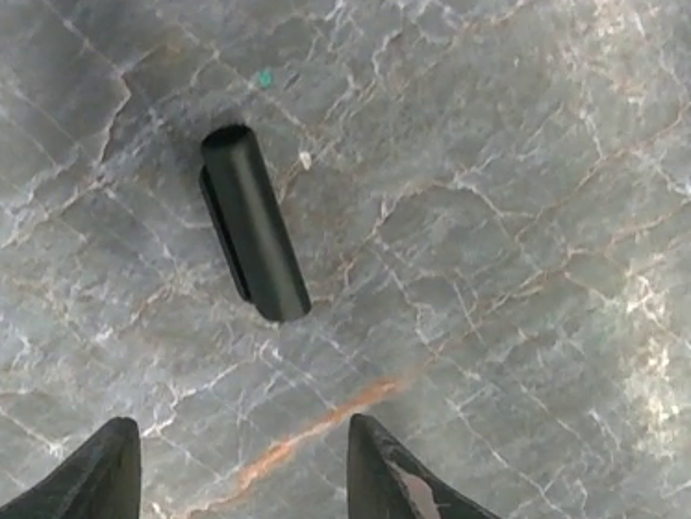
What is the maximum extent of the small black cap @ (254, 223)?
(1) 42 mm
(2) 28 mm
(1)
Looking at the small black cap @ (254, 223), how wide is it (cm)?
1.4 cm
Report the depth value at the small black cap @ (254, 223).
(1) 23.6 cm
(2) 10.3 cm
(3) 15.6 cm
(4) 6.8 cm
(3)
